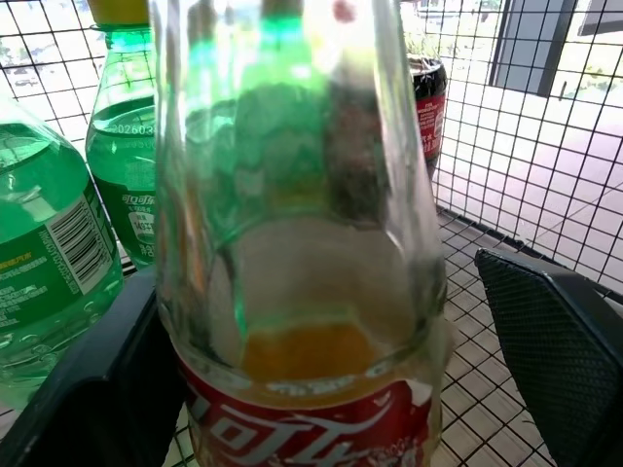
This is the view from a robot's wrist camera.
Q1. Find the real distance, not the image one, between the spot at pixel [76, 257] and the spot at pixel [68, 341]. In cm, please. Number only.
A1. 3.3

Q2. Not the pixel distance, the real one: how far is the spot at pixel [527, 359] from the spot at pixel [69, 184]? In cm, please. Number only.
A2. 14.2

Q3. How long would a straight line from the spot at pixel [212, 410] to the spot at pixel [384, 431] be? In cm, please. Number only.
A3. 2.9

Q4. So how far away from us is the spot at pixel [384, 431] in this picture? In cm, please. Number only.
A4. 6.5

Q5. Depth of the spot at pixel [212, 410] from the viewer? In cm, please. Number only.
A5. 6.4

